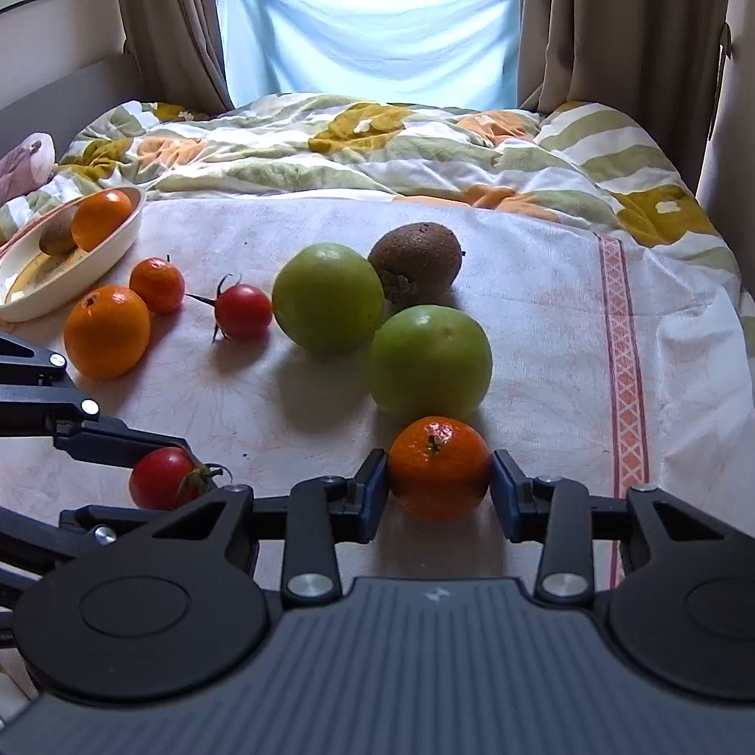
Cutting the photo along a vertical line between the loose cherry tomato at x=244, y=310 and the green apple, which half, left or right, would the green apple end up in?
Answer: right
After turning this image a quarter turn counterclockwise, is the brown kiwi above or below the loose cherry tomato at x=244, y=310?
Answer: above
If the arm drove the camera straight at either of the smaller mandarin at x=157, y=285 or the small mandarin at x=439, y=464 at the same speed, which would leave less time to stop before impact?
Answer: the small mandarin
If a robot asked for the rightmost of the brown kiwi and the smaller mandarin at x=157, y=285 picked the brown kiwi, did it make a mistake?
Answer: no
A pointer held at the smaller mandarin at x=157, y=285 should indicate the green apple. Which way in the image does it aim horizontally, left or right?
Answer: right
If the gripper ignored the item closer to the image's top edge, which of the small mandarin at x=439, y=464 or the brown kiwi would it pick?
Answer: the small mandarin
